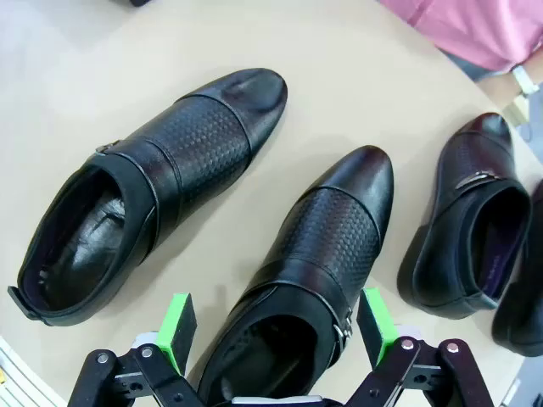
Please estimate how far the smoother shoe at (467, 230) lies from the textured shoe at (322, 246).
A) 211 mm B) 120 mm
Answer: B) 120 mm
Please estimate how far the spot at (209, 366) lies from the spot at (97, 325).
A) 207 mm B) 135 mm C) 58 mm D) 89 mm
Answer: B) 135 mm
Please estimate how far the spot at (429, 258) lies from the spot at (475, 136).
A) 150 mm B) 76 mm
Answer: A) 150 mm
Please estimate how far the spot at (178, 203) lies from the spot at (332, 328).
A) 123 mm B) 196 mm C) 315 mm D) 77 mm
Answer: A) 123 mm
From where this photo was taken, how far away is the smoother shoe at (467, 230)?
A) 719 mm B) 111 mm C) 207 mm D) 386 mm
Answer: C) 207 mm
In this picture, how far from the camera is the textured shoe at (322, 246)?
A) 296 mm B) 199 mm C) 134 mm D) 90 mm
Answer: B) 199 mm
